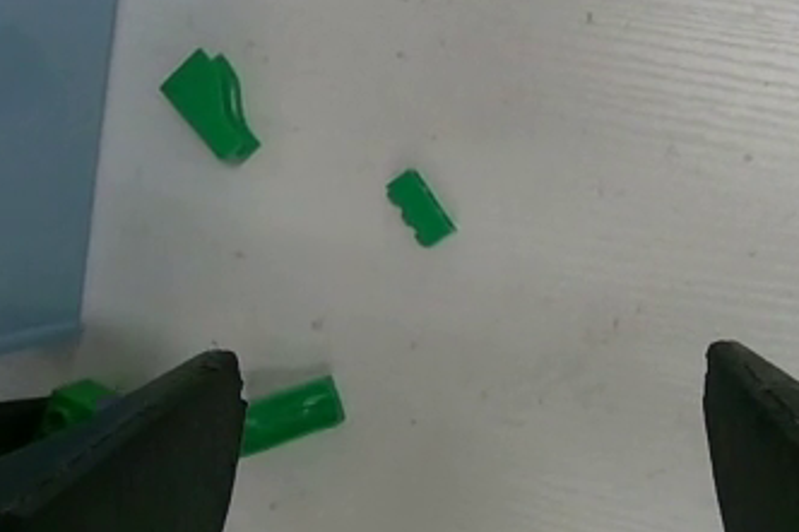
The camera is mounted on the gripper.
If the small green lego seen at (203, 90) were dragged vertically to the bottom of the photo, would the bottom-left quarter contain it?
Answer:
yes
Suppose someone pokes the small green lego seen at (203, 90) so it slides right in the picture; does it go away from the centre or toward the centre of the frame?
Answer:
toward the centre
